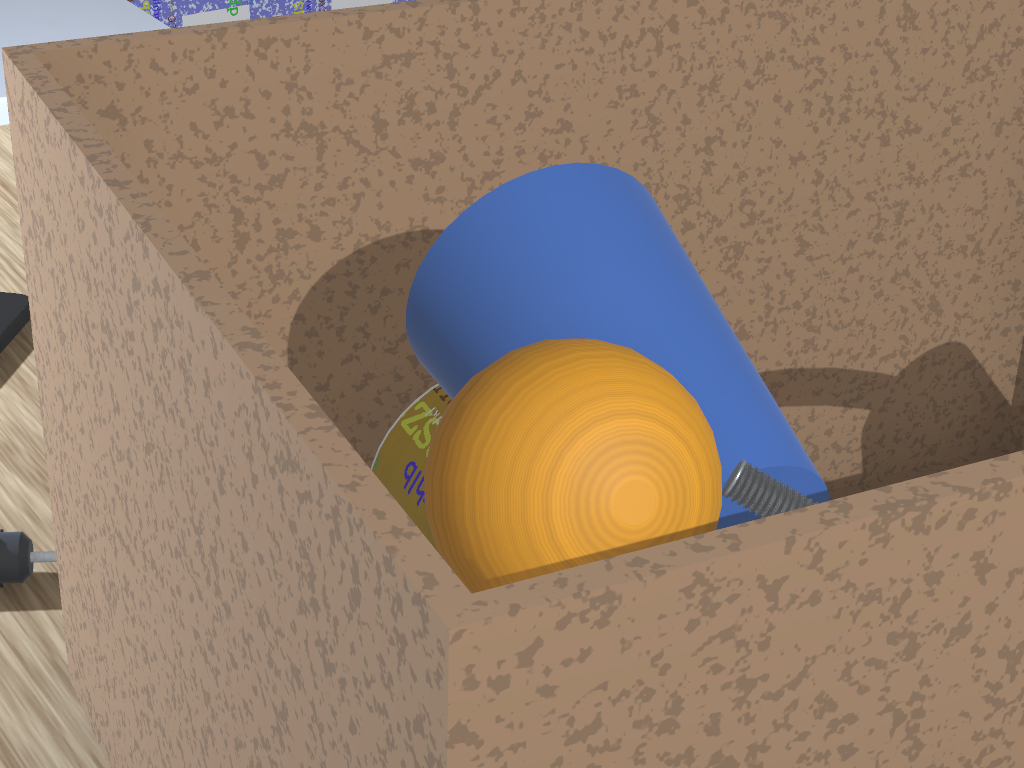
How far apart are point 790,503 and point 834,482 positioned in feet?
1.083

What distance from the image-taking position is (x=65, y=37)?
2.050 metres

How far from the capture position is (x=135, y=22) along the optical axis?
210.5 centimetres

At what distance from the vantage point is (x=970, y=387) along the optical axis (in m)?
0.742

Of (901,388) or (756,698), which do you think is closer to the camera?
(756,698)

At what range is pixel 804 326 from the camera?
26.99 inches

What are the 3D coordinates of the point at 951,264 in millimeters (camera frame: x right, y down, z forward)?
(170, -46, 706)

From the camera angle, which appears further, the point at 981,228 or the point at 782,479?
the point at 981,228

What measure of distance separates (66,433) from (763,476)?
22.4cm

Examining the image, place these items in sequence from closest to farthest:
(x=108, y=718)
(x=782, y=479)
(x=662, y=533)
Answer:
(x=662, y=533) < (x=782, y=479) < (x=108, y=718)

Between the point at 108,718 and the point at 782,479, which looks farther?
the point at 108,718

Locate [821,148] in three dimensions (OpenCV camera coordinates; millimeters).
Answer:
(110, -84, 651)

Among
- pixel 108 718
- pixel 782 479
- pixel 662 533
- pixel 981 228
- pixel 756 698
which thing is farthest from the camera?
pixel 981 228

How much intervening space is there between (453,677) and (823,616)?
71 millimetres

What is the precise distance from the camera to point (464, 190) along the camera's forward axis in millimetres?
592

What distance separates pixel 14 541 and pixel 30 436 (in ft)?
0.363

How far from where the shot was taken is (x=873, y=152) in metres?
0.663

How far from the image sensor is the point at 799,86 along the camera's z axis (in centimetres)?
63.4

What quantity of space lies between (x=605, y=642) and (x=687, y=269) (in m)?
0.218

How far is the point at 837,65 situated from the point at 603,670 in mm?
390

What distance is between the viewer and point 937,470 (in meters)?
0.747

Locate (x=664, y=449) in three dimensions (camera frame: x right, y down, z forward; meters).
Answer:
(0.033, 0.014, 0.392)

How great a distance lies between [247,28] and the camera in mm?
534
